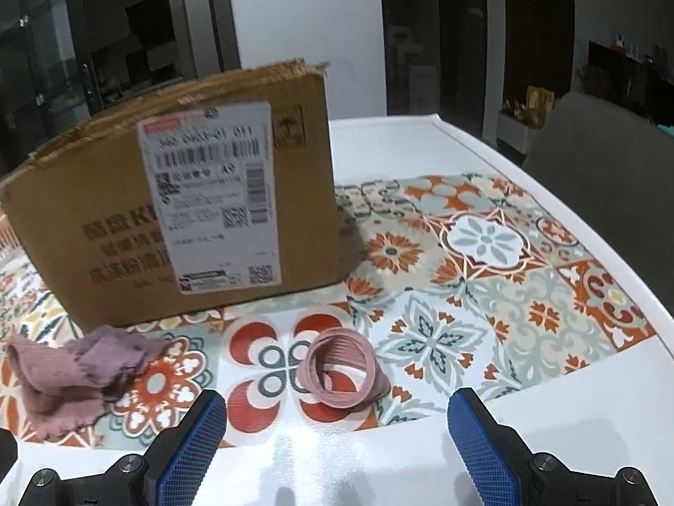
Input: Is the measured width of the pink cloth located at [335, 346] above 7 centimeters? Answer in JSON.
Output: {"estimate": false}
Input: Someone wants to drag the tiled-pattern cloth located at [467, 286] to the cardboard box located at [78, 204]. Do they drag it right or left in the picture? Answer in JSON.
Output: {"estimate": "left"}
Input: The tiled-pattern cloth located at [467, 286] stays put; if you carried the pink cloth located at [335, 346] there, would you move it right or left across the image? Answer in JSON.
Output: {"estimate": "right"}
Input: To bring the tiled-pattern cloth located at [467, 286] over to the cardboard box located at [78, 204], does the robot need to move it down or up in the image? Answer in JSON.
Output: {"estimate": "up"}
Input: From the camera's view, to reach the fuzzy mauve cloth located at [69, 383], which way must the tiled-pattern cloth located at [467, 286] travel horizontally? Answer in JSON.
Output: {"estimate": "left"}
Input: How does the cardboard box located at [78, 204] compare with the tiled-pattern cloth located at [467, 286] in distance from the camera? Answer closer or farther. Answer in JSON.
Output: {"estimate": "closer"}
